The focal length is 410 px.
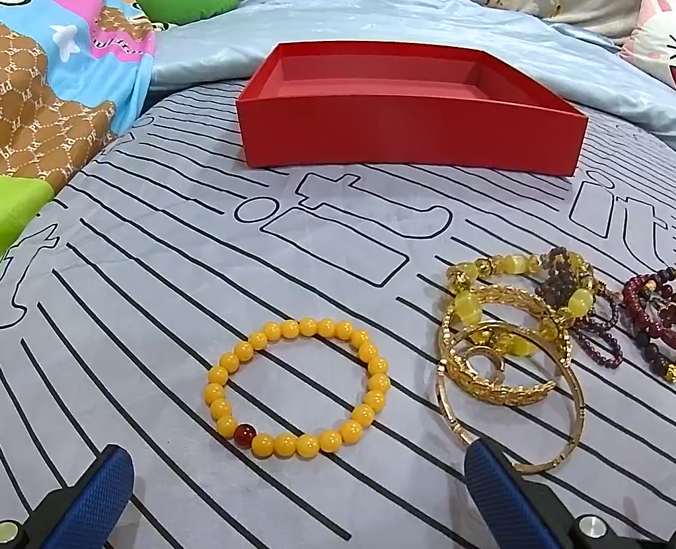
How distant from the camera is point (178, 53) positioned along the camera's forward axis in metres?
0.465

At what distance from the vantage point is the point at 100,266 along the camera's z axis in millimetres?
195

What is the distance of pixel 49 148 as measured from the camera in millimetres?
300

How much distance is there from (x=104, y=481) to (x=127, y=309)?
10.3cm

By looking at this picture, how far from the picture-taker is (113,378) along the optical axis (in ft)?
0.470

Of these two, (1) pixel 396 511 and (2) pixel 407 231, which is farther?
(2) pixel 407 231

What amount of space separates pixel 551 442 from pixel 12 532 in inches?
6.41

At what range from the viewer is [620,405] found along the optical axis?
0.133 metres

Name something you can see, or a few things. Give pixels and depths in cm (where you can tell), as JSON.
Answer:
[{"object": "gold bangles", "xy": [506, 378]}, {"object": "bed", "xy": [176, 265], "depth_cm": 19.4}, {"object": "yellow bead bracelet", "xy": [297, 387]}, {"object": "dark purple bead strand", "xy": [602, 331]}]

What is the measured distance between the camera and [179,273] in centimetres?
18.9

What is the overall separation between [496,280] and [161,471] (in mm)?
167

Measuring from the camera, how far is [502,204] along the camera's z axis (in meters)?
0.236

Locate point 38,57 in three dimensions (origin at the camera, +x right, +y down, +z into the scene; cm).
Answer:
(-30.3, -24.7, 29.8)

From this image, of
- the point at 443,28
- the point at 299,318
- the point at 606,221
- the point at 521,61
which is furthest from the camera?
the point at 443,28

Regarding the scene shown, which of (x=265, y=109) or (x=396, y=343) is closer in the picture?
(x=396, y=343)

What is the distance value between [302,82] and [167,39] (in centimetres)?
35.2

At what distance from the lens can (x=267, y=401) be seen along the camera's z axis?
0.456 ft

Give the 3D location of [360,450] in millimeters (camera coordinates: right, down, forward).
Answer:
(8, 58, 125)
